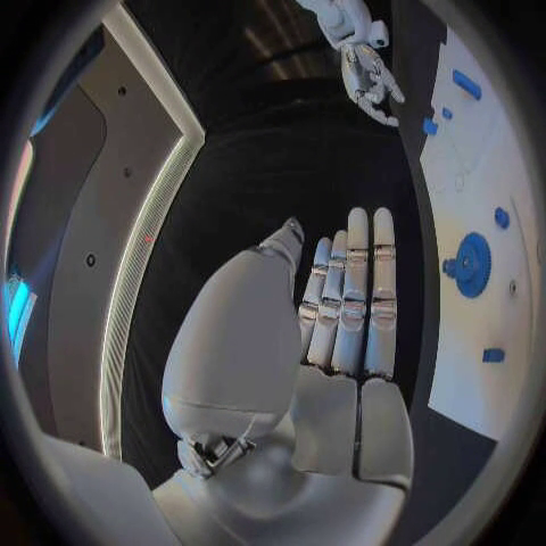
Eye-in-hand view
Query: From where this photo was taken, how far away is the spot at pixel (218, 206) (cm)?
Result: 84.1 centimeters
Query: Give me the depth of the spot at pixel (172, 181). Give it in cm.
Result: 105.8 centimeters
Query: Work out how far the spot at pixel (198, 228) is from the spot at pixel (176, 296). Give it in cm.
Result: 34.2 centimeters
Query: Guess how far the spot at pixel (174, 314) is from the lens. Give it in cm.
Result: 71.4 centimeters
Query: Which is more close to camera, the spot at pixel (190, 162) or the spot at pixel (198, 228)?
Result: The spot at pixel (198, 228)
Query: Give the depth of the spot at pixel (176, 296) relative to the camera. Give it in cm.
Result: 74.2 centimeters
